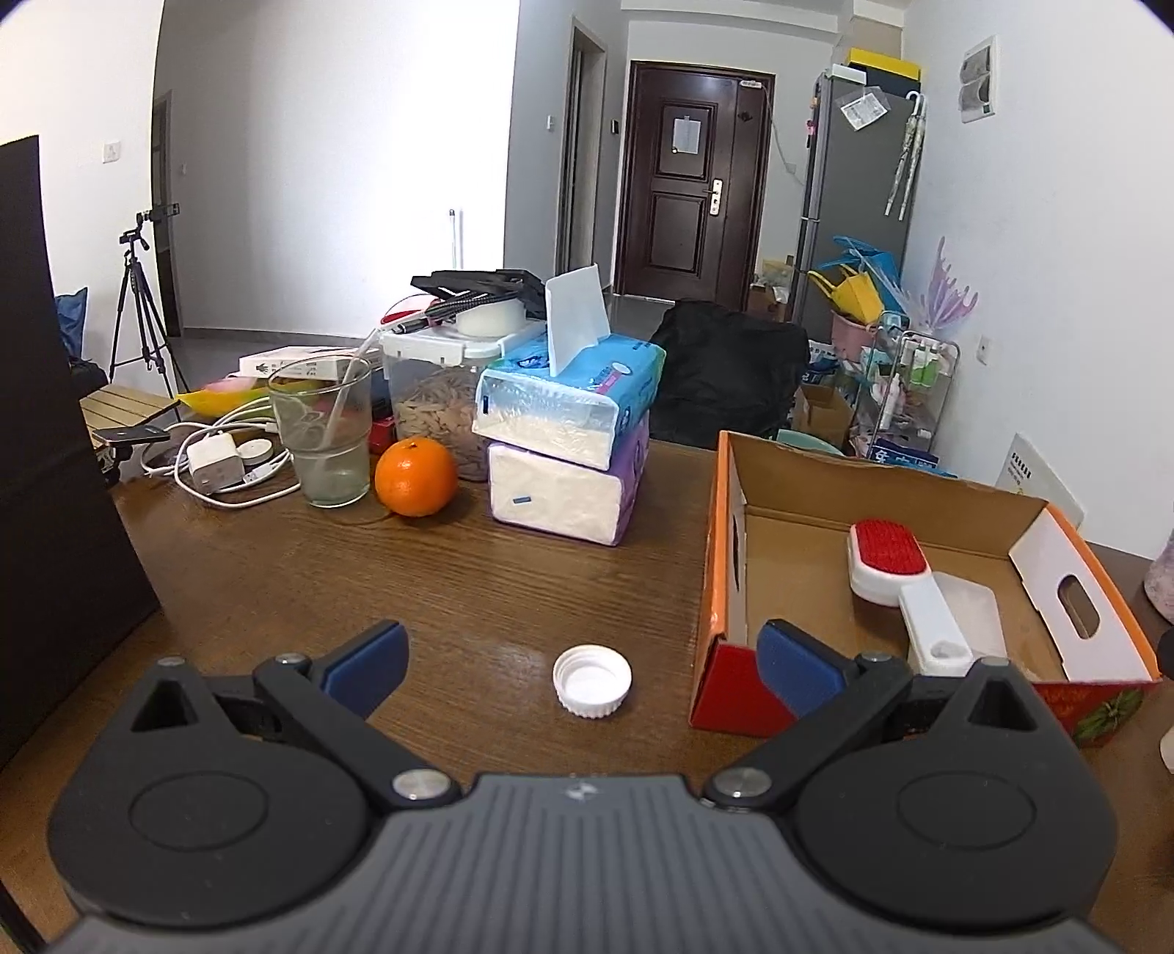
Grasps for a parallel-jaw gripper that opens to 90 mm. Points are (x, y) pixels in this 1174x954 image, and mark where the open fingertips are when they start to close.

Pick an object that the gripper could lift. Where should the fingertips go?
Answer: [[574, 638], [585, 745]]

